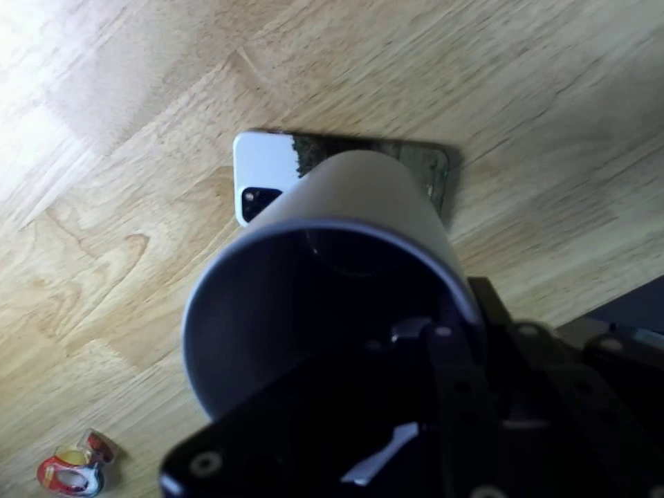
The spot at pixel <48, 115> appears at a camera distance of 358 millimeters.
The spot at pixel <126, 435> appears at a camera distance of 514 millimeters.
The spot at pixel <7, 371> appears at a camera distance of 478 millimeters.
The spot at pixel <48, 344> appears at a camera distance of 459 millimeters.
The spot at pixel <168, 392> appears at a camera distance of 481 millimeters.
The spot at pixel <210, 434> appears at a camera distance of 94 millimeters.
